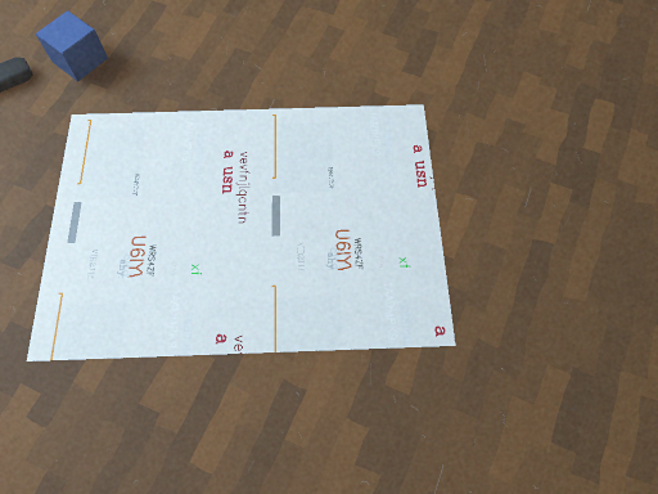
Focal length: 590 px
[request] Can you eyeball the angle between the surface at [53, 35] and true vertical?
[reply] 89 deg
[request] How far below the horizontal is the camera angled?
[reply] 65 deg
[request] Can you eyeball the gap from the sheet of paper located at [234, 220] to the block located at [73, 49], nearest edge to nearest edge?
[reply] 35 mm
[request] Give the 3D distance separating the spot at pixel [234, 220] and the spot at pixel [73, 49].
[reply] 201 mm
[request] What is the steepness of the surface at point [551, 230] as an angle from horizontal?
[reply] 0 deg
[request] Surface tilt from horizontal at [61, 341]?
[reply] 0 deg
